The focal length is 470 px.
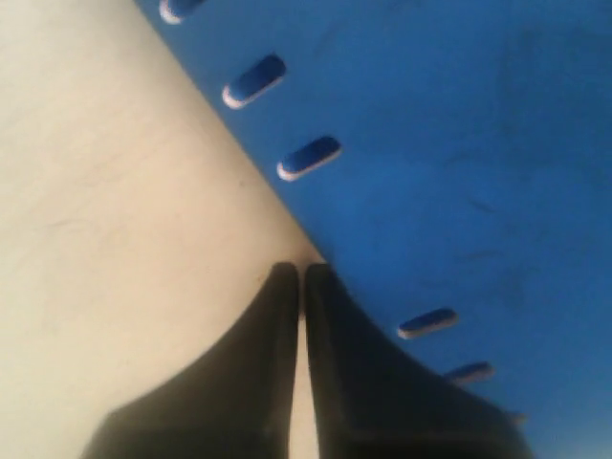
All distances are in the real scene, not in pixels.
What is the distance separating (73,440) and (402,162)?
4.31 inches

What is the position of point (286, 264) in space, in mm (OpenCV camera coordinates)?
(-5, 15, 127)

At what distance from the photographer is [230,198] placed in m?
0.123

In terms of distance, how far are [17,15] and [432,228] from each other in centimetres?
11.2

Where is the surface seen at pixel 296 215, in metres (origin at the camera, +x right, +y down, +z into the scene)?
(-0.002, 0.002, 0.123)

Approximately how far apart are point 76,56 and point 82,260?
0.049 m

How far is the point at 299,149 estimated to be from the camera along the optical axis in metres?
0.117

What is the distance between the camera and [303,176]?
0.391 feet

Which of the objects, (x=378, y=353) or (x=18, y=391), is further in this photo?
(x=18, y=391)

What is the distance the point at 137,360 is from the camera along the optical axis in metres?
0.123

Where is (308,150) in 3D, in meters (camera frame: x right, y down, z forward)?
(0.001, -0.014, 0.118)

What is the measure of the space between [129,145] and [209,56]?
0.030 m

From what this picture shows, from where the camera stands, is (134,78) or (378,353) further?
(134,78)

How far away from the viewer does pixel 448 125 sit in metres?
0.114

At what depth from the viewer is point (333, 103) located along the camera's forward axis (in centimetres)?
11.2

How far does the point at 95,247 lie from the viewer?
11.8 centimetres

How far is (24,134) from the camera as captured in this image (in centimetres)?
11.2

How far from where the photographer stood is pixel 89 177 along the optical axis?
0.379 feet

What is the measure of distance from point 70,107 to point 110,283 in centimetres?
4.4

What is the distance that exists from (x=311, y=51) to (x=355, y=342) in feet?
0.211
